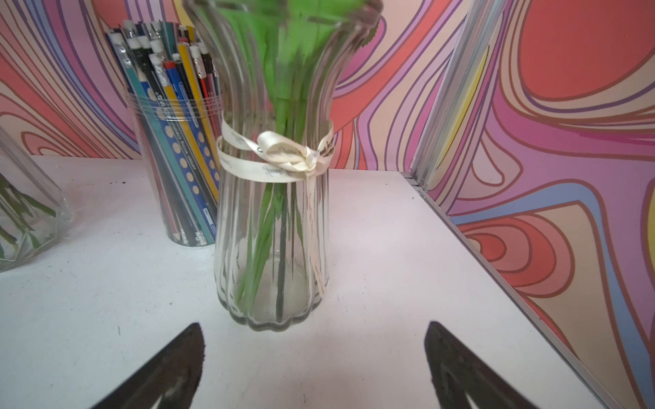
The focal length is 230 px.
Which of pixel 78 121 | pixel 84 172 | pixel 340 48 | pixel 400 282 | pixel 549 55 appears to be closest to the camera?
pixel 340 48

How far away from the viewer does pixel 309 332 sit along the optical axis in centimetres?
20.2

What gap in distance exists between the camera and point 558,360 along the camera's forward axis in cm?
20.8

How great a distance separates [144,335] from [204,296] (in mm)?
49

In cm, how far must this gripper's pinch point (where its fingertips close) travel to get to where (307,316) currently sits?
12.8

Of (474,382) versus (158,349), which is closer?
(474,382)

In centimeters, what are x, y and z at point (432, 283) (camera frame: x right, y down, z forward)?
(13.3, 8.4, 26.2)

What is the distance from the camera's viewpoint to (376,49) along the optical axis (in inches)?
15.55

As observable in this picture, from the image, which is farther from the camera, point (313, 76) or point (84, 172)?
point (84, 172)

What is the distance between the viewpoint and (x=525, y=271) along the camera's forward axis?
303 mm

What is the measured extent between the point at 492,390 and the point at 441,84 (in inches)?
19.77

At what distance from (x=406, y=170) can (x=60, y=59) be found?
25.46 inches

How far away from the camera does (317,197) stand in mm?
154

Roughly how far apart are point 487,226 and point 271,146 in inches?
15.18

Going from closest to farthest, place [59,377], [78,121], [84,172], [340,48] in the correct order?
1. [340,48]
2. [59,377]
3. [84,172]
4. [78,121]

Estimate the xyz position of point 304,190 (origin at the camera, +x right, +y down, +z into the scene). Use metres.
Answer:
(-0.007, -0.008, 0.142)

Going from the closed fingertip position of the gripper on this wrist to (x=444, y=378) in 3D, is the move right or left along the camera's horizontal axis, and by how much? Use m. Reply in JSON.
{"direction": "right", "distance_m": 0.045}

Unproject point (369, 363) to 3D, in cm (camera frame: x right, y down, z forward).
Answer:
(4.4, 12.2, 18.8)

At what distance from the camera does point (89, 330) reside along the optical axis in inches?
7.27

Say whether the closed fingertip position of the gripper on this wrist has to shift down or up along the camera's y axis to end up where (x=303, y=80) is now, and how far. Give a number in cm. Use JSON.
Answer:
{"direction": "up", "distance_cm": 10.4}

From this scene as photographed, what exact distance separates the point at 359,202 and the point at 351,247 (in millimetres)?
103

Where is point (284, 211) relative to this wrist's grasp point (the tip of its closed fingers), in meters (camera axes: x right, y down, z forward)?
(-0.021, -0.047, 0.050)

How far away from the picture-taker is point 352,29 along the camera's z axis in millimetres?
101

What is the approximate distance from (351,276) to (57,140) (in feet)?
1.80

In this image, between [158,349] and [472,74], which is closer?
[158,349]

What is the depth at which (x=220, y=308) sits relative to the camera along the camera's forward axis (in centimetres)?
21.1

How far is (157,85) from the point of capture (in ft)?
0.58
